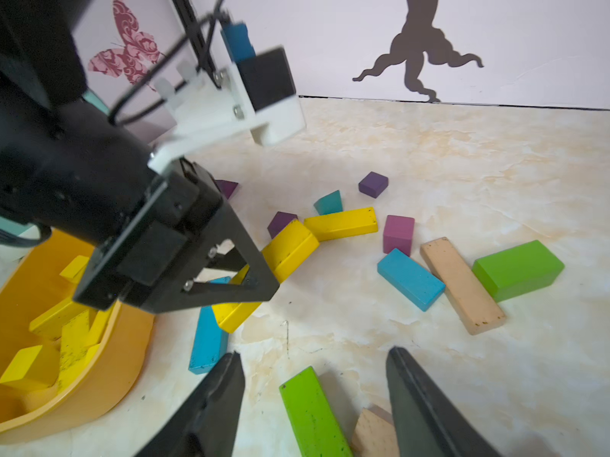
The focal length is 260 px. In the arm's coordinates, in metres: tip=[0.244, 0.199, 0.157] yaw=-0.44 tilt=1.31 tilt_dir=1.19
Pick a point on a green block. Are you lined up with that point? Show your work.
Green block: pixel (310, 415)
Spot straight below the gripper: (352, 441)
Offset right in the image ≈ -0.027 m
Offset up in the image ≈ 0.011 m
Image right, in the arm's axes = (cos(yaw), sin(yaw)) = (cos(-0.44), sin(-0.44)) = (0.905, -0.426)
Image up, in the arm's axes = (-sin(yaw), cos(yaw)) = (0.426, 0.905)
Move = offset right * image right + offset up * image up = -0.027 * (0.905, -0.426) + 0.011 * (0.426, 0.905) = (-0.020, 0.021) m
Target = tip + move = (0.244, 0.199) + (-0.020, 0.021) = (0.224, 0.220) m
Distance to move = sqrt((-0.020)^2 + 0.021^2) = 0.029 m
Lined up (within 0.02 m)? 0.029 >= 0.02, so no
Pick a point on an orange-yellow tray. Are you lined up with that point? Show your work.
Orange-yellow tray: pixel (89, 392)
Spot straight below the gripper: (352, 441)
Offset right in the image ≈ -0.204 m
Offset up in the image ≈ 0.027 m
Image right, in the arm's axes = (cos(yaw), sin(yaw)) = (cos(-0.44), sin(-0.44)) = (0.905, -0.426)
Image up, in the arm's axes = (-sin(yaw), cos(yaw)) = (0.426, 0.905)
Move = offset right * image right + offset up * image up = -0.204 * (0.905, -0.426) + 0.027 * (0.426, 0.905) = (-0.173, 0.111) m
Target = tip + move = (0.244, 0.199) + (-0.173, 0.111) = (0.071, 0.310) m
Distance to move = sqrt((-0.173)^2 + 0.111^2) = 0.206 m
Lined up (within 0.02 m)? 0.206 >= 0.02, so no
